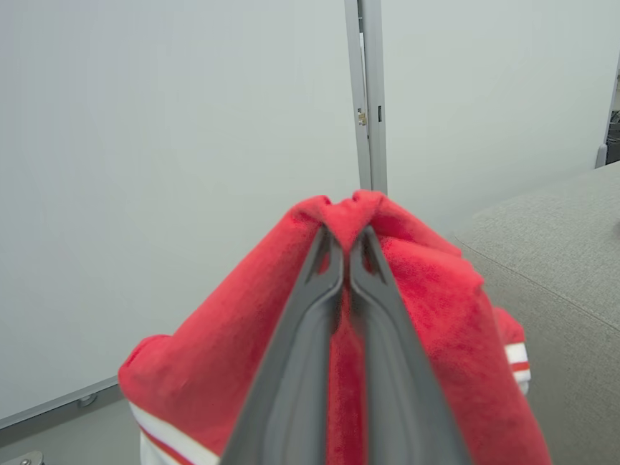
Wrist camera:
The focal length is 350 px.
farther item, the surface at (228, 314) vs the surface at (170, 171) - the surface at (170, 171)
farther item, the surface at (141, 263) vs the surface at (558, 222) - the surface at (141, 263)
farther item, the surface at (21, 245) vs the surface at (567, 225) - the surface at (21, 245)
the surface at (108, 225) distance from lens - 63.2 centimeters
